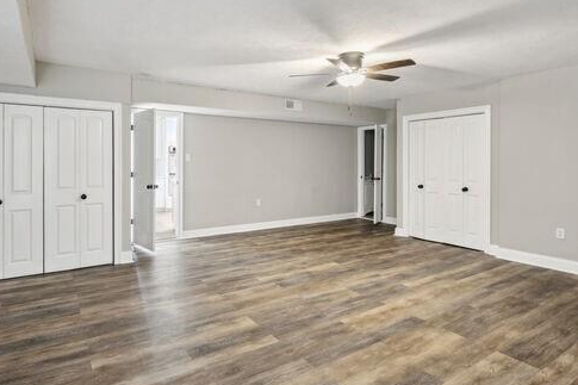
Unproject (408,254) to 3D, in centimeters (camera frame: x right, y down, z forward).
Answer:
(163, 85, 516)

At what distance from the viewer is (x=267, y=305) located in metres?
3.23

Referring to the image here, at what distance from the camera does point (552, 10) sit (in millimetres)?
2784

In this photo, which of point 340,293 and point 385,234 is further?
point 385,234

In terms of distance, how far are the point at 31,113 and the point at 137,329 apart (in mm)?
2774

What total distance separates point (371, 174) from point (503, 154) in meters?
3.42

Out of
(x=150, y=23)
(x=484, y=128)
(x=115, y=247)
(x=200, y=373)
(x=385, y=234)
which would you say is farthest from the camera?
(x=385, y=234)

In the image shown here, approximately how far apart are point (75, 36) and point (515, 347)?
4330 mm

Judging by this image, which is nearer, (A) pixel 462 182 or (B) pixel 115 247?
(B) pixel 115 247

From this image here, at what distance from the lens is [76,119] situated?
3.92 meters

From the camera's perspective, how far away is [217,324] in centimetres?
283

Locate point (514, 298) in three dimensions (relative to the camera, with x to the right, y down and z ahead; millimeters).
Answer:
(2129, 1001, 3681)

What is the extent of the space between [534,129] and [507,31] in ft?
6.90

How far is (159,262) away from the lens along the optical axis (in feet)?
14.6

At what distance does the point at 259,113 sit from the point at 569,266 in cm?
458

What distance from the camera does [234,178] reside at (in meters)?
6.43

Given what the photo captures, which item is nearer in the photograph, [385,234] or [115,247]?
[115,247]

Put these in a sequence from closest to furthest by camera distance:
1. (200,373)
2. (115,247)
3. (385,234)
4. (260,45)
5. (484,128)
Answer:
(200,373)
(260,45)
(115,247)
(484,128)
(385,234)

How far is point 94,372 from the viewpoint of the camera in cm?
212

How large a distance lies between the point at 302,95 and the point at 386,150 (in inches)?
102

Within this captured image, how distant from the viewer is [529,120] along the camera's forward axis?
4.86m

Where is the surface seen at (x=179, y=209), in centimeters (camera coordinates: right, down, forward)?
(-188, 28, 579)

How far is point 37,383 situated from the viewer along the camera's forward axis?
78.4 inches
